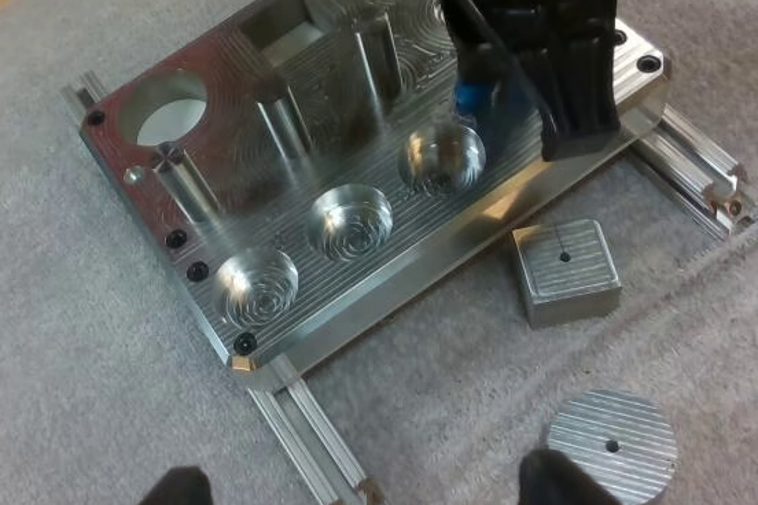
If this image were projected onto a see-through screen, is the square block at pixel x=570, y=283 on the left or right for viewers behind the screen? left
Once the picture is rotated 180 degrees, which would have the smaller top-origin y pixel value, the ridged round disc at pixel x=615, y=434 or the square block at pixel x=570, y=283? the ridged round disc
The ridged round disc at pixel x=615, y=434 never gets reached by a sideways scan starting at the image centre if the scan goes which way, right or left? left
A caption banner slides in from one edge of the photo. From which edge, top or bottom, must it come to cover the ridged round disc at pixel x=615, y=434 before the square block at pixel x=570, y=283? bottom
